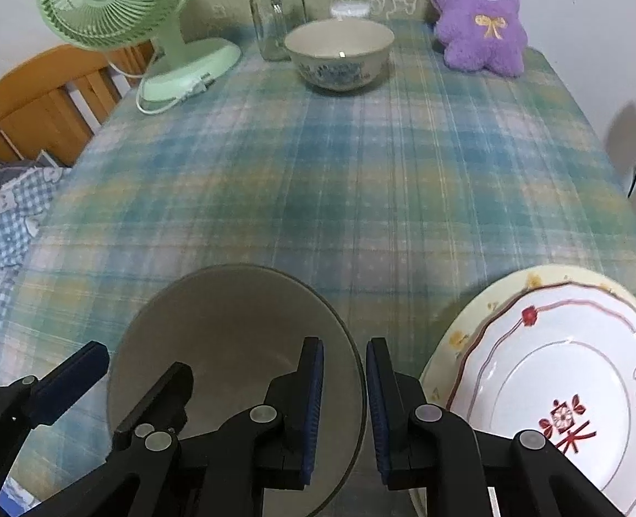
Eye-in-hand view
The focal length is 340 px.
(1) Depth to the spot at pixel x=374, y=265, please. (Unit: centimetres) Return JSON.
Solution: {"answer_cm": 24.9}
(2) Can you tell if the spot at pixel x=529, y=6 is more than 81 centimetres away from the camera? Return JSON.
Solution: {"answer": false}
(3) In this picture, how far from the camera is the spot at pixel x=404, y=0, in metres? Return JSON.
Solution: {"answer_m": 0.422}
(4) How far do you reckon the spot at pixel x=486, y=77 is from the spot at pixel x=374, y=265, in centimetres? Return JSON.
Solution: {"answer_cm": 32.8}
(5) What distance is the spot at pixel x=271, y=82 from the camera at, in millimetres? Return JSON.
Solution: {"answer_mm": 398}
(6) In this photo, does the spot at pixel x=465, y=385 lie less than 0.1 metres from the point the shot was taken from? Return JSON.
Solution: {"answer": false}
